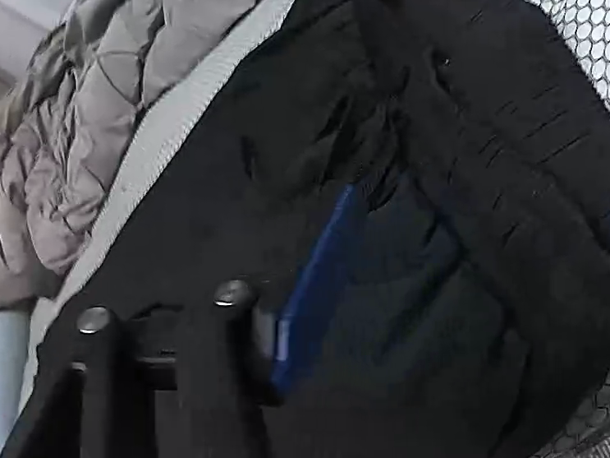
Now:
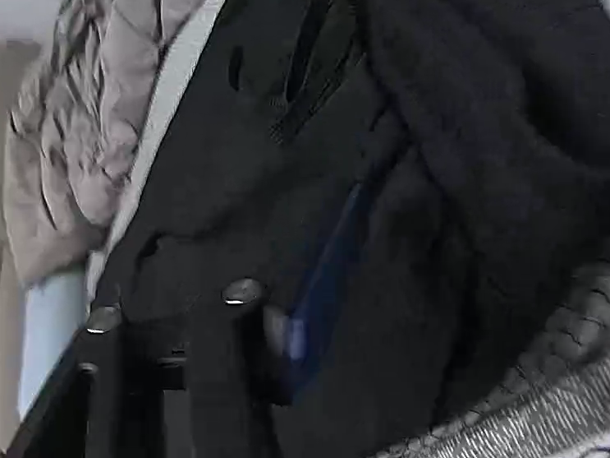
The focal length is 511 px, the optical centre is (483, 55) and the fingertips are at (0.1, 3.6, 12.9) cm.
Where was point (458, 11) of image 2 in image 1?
[505, 152]
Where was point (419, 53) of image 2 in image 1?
[469, 182]
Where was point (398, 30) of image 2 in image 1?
[445, 159]
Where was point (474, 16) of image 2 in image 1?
[521, 157]
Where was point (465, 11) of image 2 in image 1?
[511, 152]
